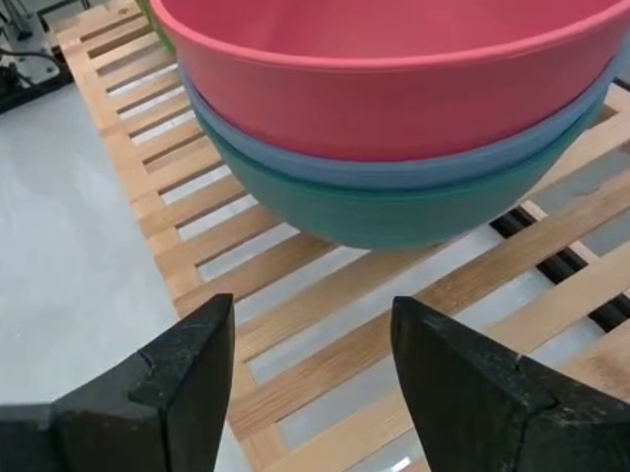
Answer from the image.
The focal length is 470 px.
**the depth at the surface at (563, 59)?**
10.2 centimeters

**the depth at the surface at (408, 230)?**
15.4 centimeters

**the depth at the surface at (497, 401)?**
6.7 centimeters

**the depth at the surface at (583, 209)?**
21.7 centimeters

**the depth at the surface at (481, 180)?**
13.3 centimeters

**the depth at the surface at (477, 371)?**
7.2 centimeters

